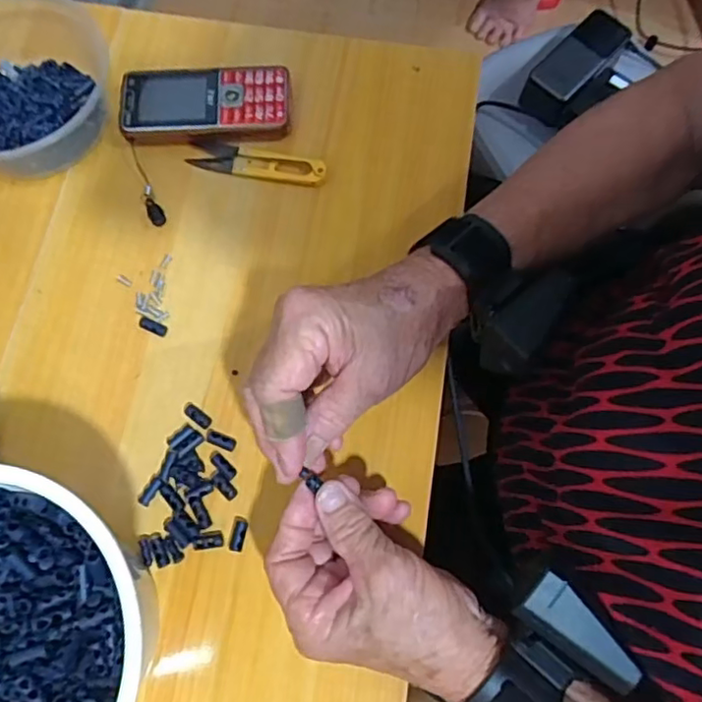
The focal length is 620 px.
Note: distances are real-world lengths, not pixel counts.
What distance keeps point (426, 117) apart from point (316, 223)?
0.13m

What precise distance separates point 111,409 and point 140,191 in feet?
0.54

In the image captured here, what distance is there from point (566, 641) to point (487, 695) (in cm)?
4.7

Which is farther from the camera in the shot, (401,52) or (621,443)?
(401,52)

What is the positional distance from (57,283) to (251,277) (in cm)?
13.9

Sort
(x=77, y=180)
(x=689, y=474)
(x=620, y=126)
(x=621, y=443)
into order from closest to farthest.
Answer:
(x=689, y=474)
(x=621, y=443)
(x=620, y=126)
(x=77, y=180)

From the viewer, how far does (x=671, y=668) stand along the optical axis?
0.28 m

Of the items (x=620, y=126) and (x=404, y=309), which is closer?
(x=404, y=309)

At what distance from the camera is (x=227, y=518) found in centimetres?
38.9

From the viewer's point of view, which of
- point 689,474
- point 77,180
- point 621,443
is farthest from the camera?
point 77,180

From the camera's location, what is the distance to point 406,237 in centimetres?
46.3

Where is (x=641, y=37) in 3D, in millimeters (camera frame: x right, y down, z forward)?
(514, -554, 1090)

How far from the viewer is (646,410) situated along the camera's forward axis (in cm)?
31.3

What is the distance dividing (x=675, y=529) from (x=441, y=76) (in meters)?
0.38

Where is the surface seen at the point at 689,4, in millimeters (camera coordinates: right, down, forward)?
(684, -699, 1243)

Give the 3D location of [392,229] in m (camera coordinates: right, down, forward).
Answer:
(0.031, -0.091, 0.463)

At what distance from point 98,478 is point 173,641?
11.3cm

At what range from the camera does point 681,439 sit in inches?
11.46

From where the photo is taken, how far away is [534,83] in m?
0.69

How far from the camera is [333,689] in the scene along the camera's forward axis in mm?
363

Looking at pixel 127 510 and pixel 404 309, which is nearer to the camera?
pixel 404 309

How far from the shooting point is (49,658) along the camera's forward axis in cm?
29.4

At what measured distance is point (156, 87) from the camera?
474 millimetres
